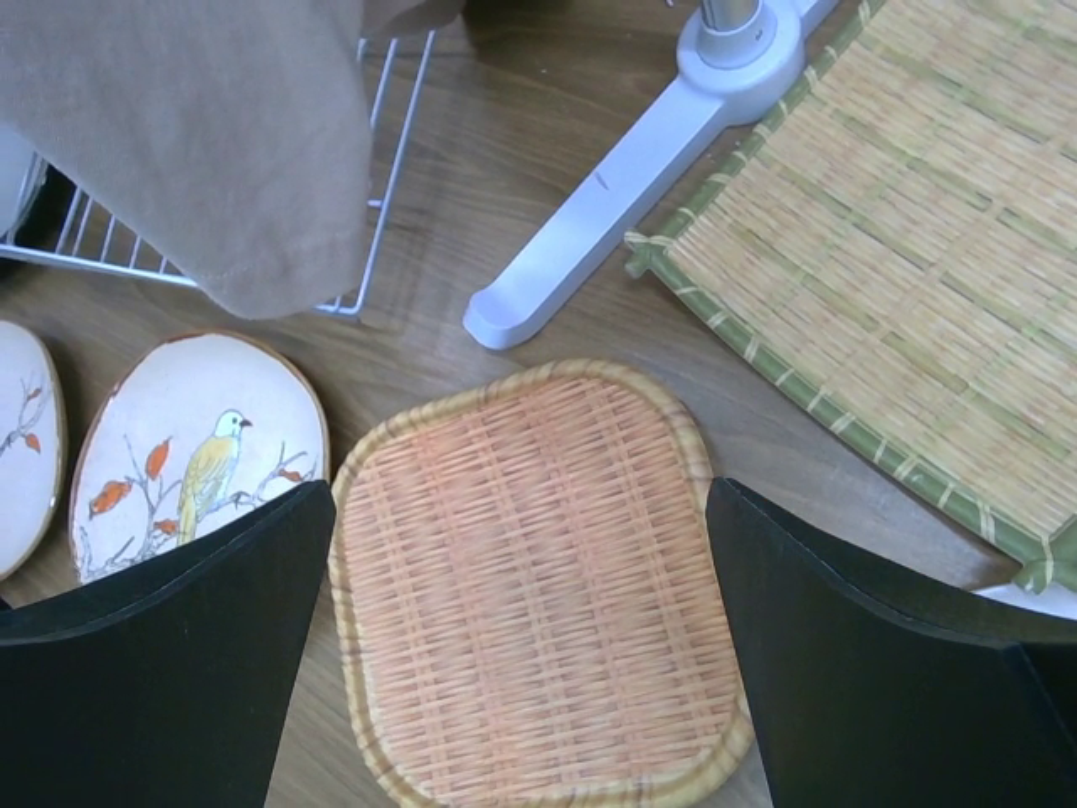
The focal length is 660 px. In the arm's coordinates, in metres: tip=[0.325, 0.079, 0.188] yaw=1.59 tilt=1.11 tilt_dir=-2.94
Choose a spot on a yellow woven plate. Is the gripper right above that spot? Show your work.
Yellow woven plate: pixel (880, 244)
Going straight down, the gripper lands at: (655, 519)
Error right in the picture ~ 0.105 m
Error up in the picture ~ 0.115 m
Picture right, in the arm's axes = (cos(yaw), sin(yaw)) = (cos(1.59), sin(1.59)) = (-0.019, 1.000)
Picture up, in the arm's axes = (-sin(yaw), cos(yaw)) = (-1.000, -0.019)
Move = error right * picture right + error up * picture up = 0.105 * (-0.019, 1.000) + 0.115 * (-1.000, -0.019) = (-0.117, 0.103) m
Goal = tip + move = (0.325, 0.079) + (-0.117, 0.103) = (0.208, 0.182) m
Distance to move = sqrt((-0.117)**2 + 0.103**2) = 0.156 m
Lined up (within 0.02 m)? 0.156 >= 0.02, so no
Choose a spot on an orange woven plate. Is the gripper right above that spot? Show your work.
Orange woven plate: pixel (535, 647)
Going straight down, the gripper lands at: (655, 519)
Error right in the picture ~ -0.061 m
Error up in the picture ~ -0.058 m
Picture right, in the arm's axes = (cos(yaw), sin(yaw)) = (cos(1.59), sin(1.59)) = (-0.019, 1.000)
Picture up, in the arm's axes = (-sin(yaw), cos(yaw)) = (-1.000, -0.019)
Move = error right * picture right + error up * picture up = -0.061 * (-0.019, 1.000) + (-0.058) * (-1.000, -0.019) = (0.059, -0.060) m
Goal = tip + move = (0.325, 0.079) + (0.059, -0.060) = (0.384, 0.019) m
Distance to move = sqrt(0.059**2 + (-0.060)**2) = 0.084 m
Lined up (within 0.02 m)? 0.084 >= 0.02, so no
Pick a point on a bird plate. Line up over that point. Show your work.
Bird plate: pixel (211, 428)
Going straight down, the gripper lands at: (655, 519)
Error right in the picture ~ -0.271 m
Error up in the picture ~ 0.062 m
Picture right, in the arm's axes = (cos(yaw), sin(yaw)) = (cos(1.59), sin(1.59)) = (-0.019, 1.000)
Picture up, in the arm's axes = (-sin(yaw), cos(yaw)) = (-1.000, -0.019)
Move = error right * picture right + error up * picture up = -0.271 * (-0.019, 1.000) + 0.062 * (-1.000, -0.019) = (-0.057, -0.272) m
Goal = tip + move = (0.325, 0.079) + (-0.057, -0.272) = (0.268, -0.193) m
Distance to move = sqrt((-0.057)**2 + (-0.272)**2) = 0.278 m
Lined up before moving (within 0.02 m)? 0.278 >= 0.02, so no
